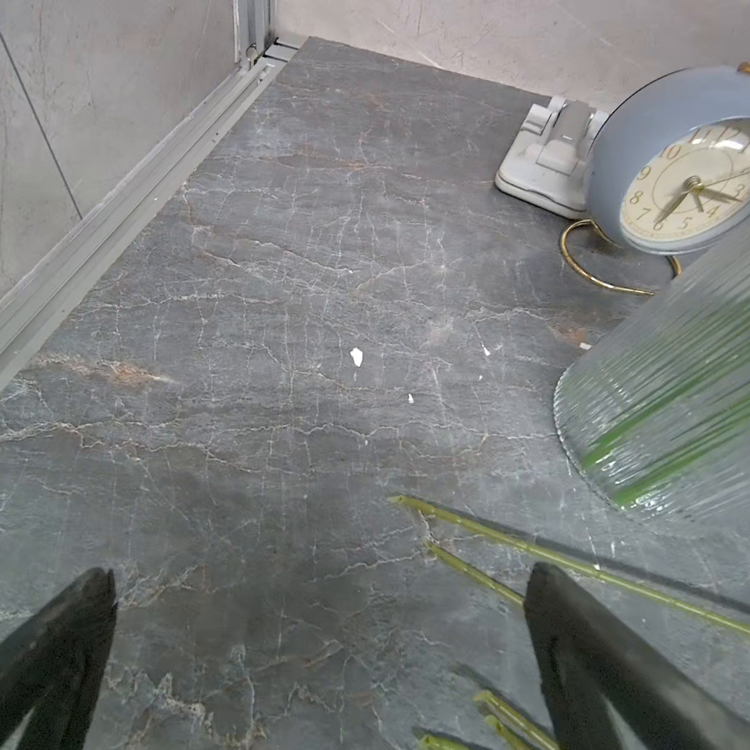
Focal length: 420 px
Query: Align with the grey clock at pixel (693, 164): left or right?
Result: Right.
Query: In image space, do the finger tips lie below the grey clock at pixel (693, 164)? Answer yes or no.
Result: Yes.
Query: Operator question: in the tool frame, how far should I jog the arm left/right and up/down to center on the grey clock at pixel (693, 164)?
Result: 19.4 cm right; 7.4 cm up.
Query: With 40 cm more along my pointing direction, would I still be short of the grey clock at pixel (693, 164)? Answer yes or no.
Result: No.
